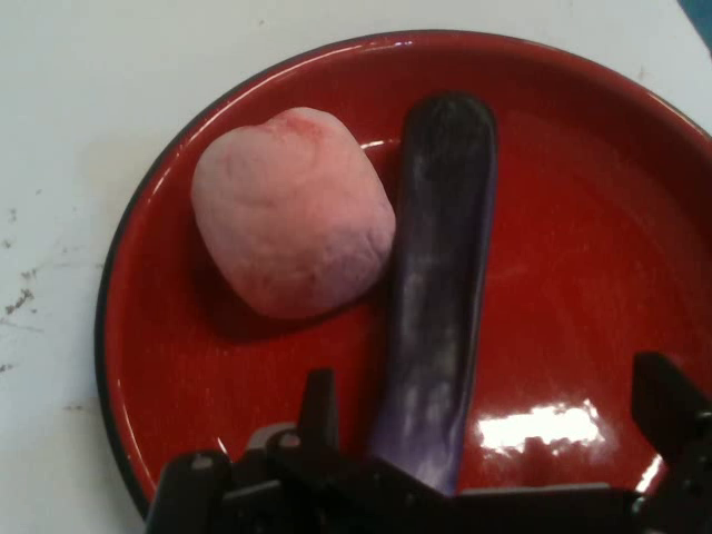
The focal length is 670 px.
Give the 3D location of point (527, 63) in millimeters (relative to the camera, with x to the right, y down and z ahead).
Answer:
(72, -85, 284)

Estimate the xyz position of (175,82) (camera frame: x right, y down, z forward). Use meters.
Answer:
(-0.084, -0.085, 0.312)

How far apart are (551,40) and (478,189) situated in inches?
5.19

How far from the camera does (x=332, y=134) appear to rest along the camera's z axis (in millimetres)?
223

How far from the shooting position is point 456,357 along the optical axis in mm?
219

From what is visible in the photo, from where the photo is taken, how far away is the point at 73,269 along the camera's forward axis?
263 millimetres

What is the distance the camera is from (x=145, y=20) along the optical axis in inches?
13.01

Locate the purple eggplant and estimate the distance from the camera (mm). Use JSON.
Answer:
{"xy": [438, 288], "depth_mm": 230}

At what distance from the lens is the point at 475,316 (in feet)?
0.75

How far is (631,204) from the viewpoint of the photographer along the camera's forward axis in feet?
0.92

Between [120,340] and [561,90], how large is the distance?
201 millimetres

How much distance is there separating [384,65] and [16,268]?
0.554 feet

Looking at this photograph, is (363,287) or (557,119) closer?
(363,287)

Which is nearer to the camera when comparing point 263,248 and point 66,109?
point 263,248

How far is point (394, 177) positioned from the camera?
28.7cm

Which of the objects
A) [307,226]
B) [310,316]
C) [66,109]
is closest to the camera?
[307,226]

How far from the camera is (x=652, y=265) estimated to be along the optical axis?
0.882 ft

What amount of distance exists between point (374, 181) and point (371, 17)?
143mm
